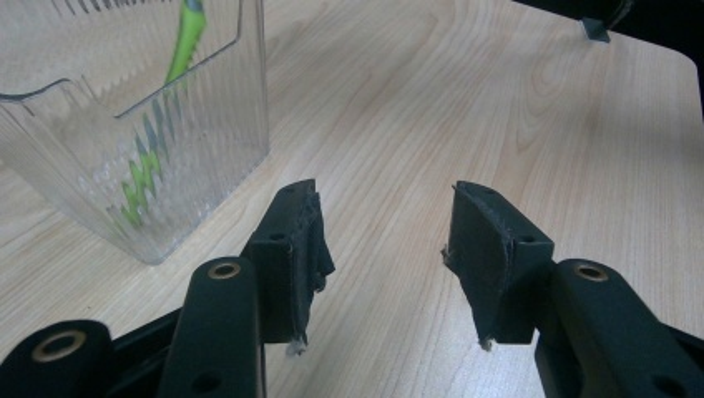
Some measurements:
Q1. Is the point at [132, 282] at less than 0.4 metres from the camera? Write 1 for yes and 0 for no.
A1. 1

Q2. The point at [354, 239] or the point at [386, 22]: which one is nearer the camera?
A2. the point at [354, 239]

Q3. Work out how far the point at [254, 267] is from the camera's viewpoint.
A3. ~0.074 metres

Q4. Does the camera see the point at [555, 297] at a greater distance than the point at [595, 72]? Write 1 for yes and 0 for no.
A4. 0

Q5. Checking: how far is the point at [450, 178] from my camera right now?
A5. ~0.232 metres

